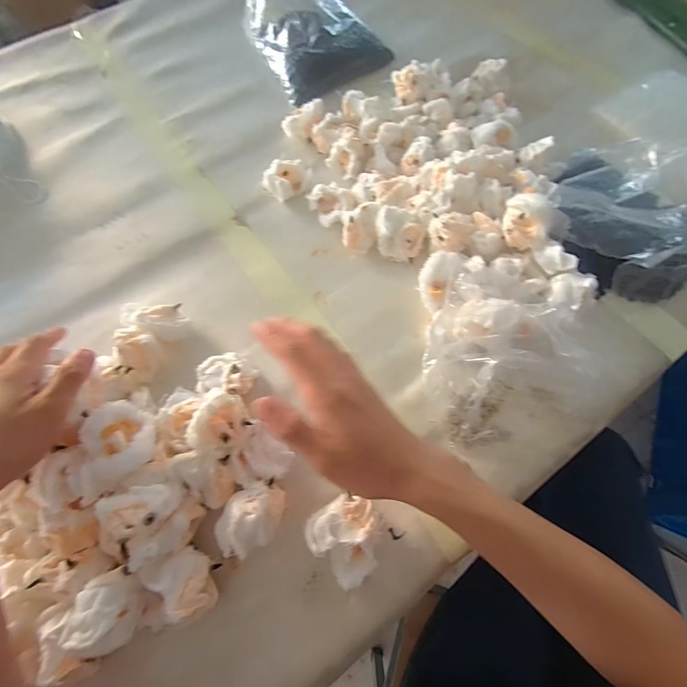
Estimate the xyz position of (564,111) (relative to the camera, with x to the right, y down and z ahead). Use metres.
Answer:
(0.332, -0.348, 0.541)

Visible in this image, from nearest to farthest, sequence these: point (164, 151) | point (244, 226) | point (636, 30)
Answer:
1. point (244, 226)
2. point (164, 151)
3. point (636, 30)

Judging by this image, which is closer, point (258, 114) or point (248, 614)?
point (248, 614)

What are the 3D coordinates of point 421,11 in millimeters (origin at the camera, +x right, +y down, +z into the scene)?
(150, -636, 689)

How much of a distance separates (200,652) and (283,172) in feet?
1.74

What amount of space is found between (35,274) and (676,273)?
29.79 inches

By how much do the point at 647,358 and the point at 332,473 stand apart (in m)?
0.35

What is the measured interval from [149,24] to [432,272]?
2.498ft

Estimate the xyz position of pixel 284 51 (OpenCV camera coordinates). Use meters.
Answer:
(-0.092, -0.457, 0.564)

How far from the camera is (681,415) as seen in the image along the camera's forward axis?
0.89 m

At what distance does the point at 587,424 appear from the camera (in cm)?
34.8

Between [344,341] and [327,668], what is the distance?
0.29m

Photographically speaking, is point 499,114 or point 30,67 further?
point 30,67

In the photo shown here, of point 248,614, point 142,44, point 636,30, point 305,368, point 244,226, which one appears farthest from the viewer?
point 142,44

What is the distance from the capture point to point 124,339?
36.5cm

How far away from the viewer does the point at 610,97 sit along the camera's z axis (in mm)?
535

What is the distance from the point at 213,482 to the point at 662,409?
3.839 ft

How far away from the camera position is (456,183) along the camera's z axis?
1.365 feet

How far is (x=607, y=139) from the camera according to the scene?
49.6 centimetres

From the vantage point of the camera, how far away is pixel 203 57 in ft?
2.19

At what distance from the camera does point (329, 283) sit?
0.44 meters

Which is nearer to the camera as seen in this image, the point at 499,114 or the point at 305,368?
the point at 305,368

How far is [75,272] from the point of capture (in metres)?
0.47
